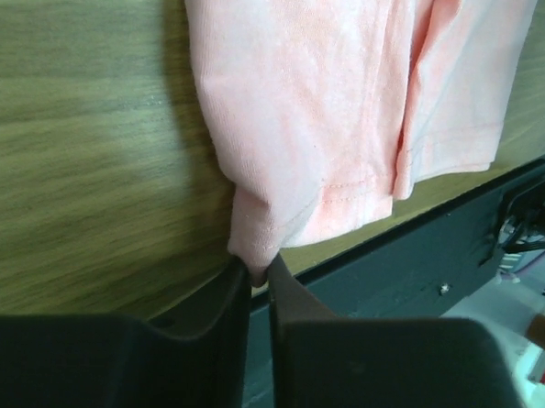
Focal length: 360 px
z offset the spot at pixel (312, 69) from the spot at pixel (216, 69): 2.5 cm
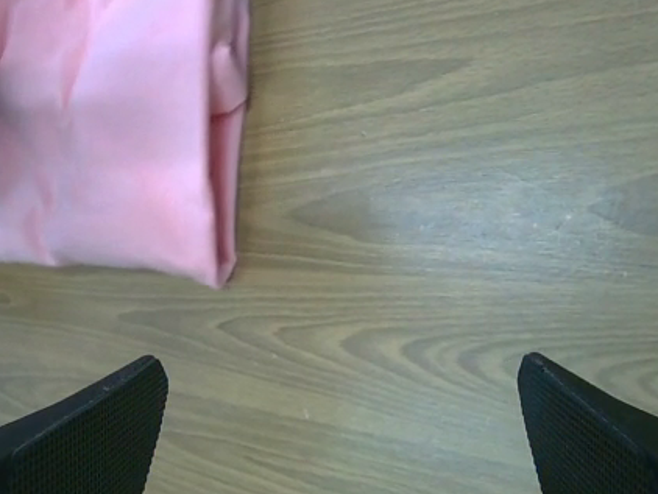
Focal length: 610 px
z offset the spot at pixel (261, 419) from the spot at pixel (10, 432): 24.2 cm
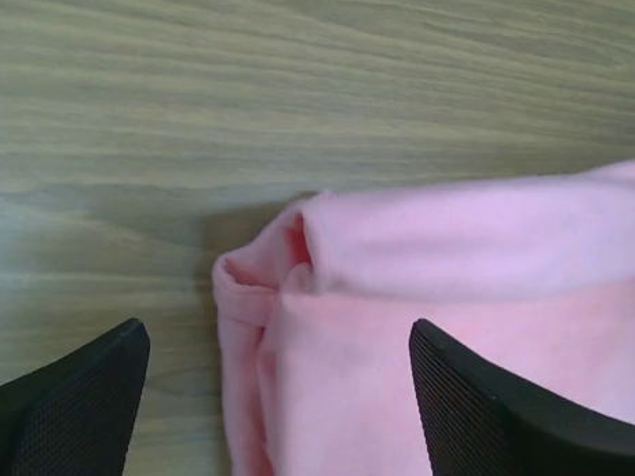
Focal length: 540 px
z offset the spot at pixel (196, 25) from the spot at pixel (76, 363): 11.8 cm
